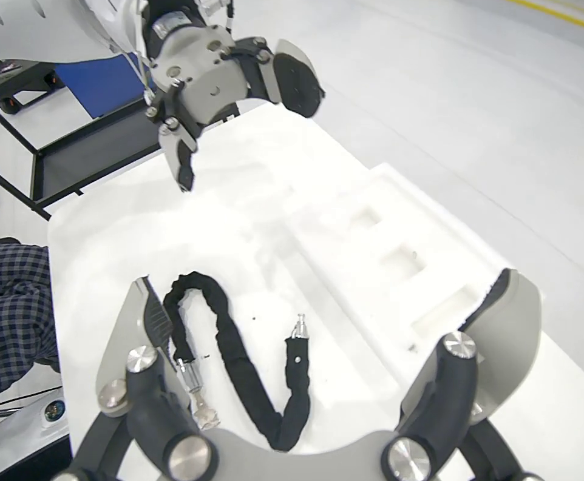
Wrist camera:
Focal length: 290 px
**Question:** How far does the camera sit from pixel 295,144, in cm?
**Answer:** 60.9

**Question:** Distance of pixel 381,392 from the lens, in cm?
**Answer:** 33.2

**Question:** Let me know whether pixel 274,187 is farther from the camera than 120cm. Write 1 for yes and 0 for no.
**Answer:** 0

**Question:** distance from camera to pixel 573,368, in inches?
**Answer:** 11.8

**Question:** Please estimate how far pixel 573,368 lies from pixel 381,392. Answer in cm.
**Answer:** 23.7

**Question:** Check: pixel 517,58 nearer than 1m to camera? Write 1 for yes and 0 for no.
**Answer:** 0

